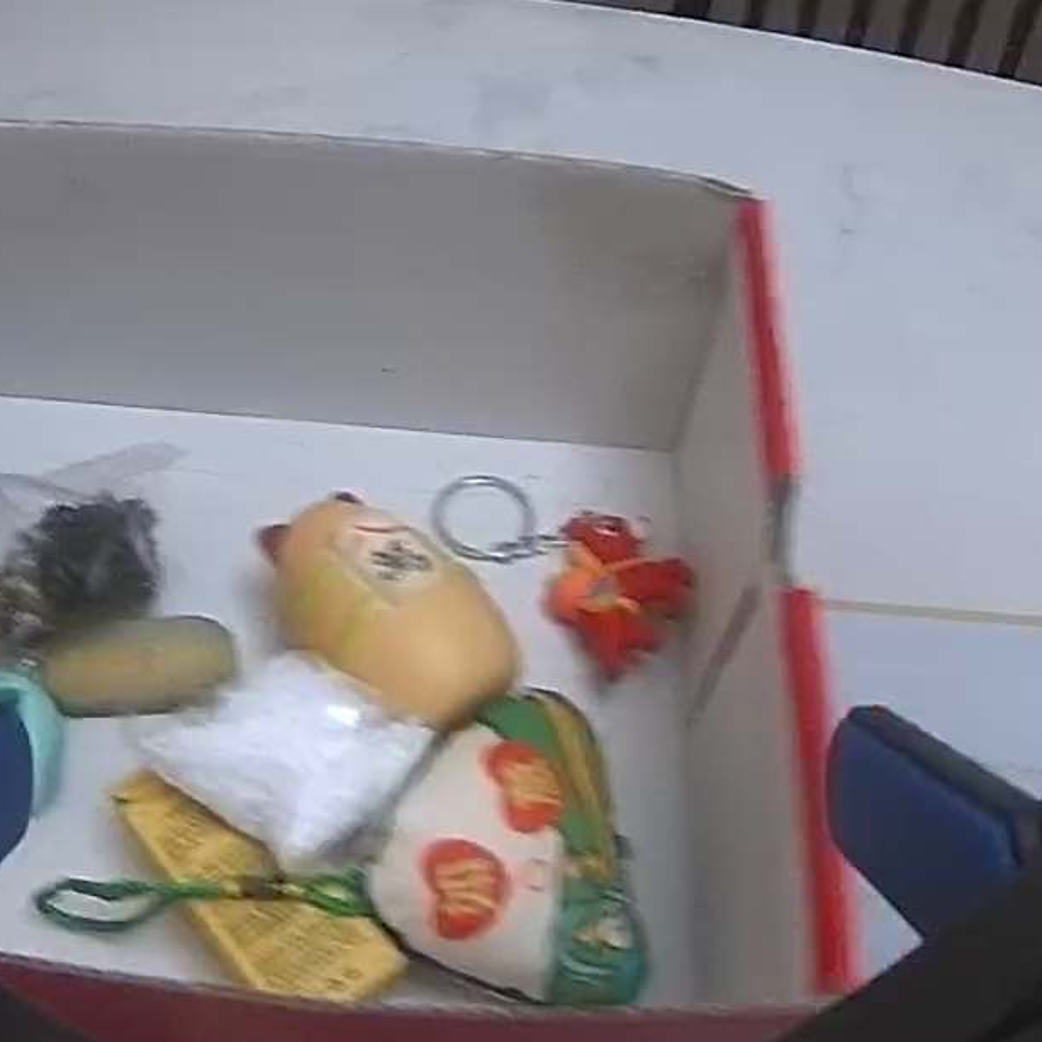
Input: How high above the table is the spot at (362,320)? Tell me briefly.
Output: The spot at (362,320) is 4.9 cm above the table.
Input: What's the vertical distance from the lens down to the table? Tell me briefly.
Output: The camera is 31.9 cm above the table.
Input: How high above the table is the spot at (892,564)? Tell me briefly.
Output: Relative to the table, the height of the spot at (892,564) is 0.0 cm.
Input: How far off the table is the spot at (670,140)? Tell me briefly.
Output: Measured up from the table, the spot at (670,140) is at 0.0 cm.
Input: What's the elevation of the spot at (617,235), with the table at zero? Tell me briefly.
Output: Measured up from the table, the spot at (617,235) is at 9.1 cm.
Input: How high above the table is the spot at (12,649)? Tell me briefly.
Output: Relative to the table, the height of the spot at (12,649) is 2.1 cm.
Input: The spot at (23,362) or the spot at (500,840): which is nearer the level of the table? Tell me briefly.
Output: Of the spot at (23,362) and the spot at (500,840), the spot at (23,362) is lower.
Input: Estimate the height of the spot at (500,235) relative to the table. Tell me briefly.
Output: Relative to the table, the height of the spot at (500,235) is 8.6 cm.
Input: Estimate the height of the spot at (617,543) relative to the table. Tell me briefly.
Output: Measured up from the table, the spot at (617,543) is at 1.7 cm.
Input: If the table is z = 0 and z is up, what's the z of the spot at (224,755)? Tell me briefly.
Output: Relative to the table, the height of the spot at (224,755) is 5.2 cm.
